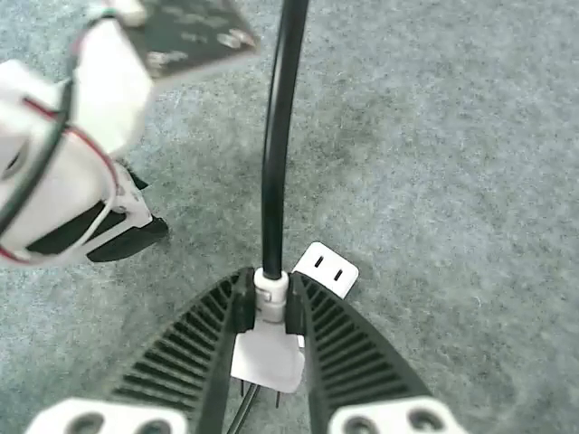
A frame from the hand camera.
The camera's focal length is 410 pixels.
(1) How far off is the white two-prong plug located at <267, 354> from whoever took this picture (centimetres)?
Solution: 12.4 cm.
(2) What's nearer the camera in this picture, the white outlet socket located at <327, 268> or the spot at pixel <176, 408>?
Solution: The spot at pixel <176, 408>.
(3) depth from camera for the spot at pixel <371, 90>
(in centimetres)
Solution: 25.9 cm.
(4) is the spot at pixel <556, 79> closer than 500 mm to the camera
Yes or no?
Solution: Yes.
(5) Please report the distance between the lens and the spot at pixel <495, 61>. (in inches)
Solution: 10.4 in.
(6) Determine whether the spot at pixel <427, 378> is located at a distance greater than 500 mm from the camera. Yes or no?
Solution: No.
